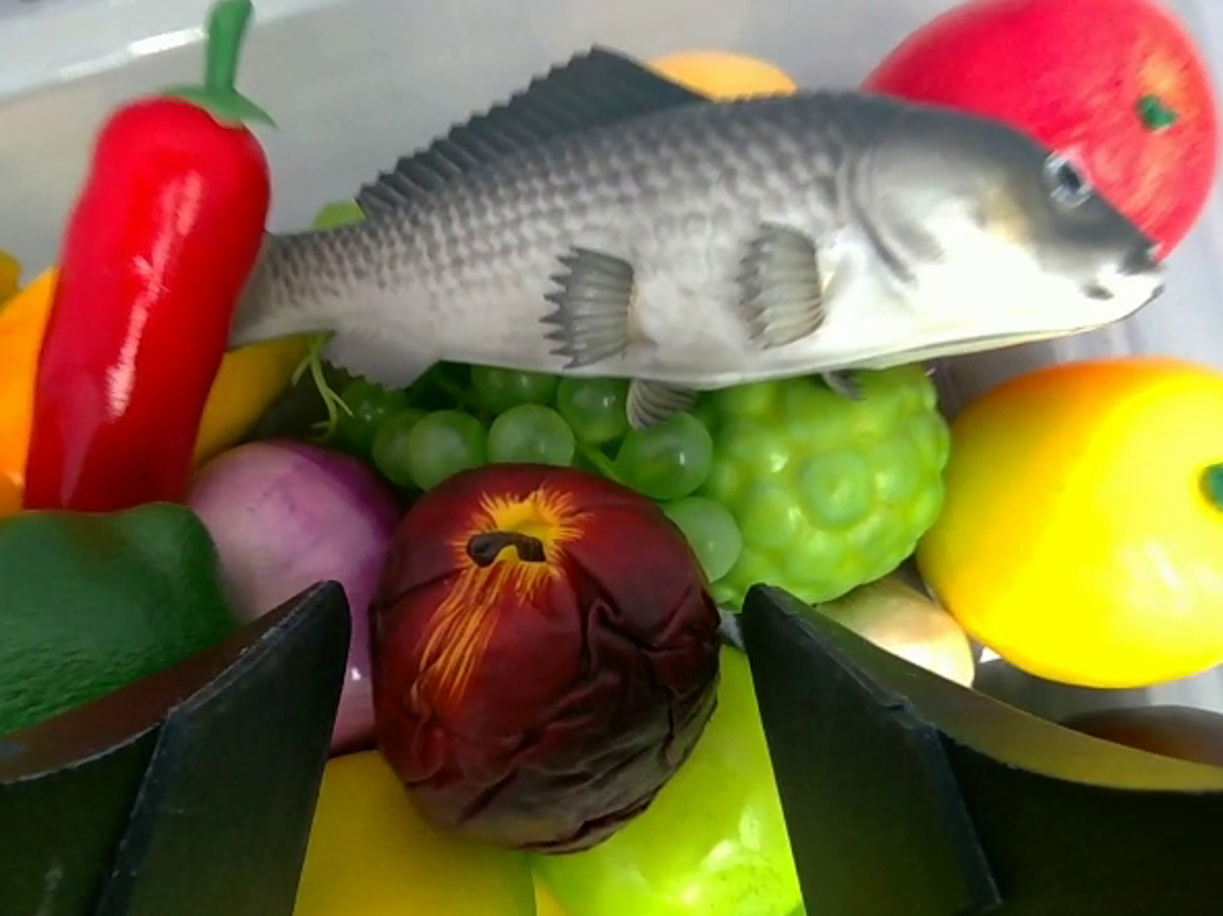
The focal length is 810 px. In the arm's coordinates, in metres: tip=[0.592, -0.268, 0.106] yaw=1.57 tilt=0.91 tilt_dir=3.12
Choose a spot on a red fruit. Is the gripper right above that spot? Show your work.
Red fruit: pixel (548, 637)
Spot straight below the gripper: (552, 609)
Error right in the image ≈ -0.001 m
Error up in the image ≈ -0.001 m
Image right, in the arm's axes = (cos(yaw), sin(yaw)) = (cos(1.57), sin(1.57)) = (0.001, 1.000)
Image up, in the arm's axes = (-sin(yaw), cos(yaw)) = (-1.000, 0.001)
Move = error right × image right + error up × image up = -0.001 × (0.001, 1.000) + (-0.001) × (-1.000, 0.001) = (0.001, -0.001) m
Target = tip + move = (0.592, -0.268) + (0.001, -0.001) = (0.593, -0.269) m
Length of the move = √(0.001² + (-0.001)²) = 0.001 m
Lined up (within 0.02 m)? 0.001 < 0.02, so yes
